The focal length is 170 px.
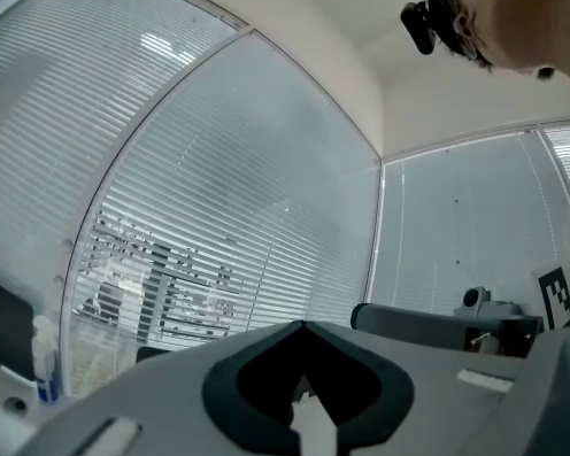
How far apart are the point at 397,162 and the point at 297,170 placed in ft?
2.934

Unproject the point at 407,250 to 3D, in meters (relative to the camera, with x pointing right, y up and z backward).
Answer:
(0.677, -0.123, -0.818)

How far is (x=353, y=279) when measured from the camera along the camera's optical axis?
2.849 feet

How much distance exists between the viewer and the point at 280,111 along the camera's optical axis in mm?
684

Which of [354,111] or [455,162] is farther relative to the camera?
[354,111]

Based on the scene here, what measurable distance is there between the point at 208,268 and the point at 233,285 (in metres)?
0.097

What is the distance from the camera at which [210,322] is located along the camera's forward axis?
474 mm

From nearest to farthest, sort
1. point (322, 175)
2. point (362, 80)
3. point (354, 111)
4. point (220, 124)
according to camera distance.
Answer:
point (220, 124) < point (322, 175) < point (354, 111) < point (362, 80)

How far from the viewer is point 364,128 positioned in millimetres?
1097

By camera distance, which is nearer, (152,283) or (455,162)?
(152,283)

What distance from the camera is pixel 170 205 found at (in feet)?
1.470

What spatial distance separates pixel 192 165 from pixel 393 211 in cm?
108.9

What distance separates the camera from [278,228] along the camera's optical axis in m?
0.637

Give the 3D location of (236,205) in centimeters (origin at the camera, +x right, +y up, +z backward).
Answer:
(-15.9, 7.5, -55.8)

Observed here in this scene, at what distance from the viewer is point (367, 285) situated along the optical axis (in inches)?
35.90

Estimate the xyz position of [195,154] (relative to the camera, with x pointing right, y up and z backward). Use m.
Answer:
(-0.276, 0.227, -0.493)

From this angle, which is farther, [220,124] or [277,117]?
[277,117]

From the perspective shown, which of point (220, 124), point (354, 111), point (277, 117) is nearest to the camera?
point (220, 124)

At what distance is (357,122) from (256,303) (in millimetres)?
1260

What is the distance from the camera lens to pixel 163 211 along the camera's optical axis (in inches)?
17.16

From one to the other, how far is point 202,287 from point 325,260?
51.4 cm

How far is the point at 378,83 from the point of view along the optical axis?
1.505 meters

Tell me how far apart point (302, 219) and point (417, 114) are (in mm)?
1447
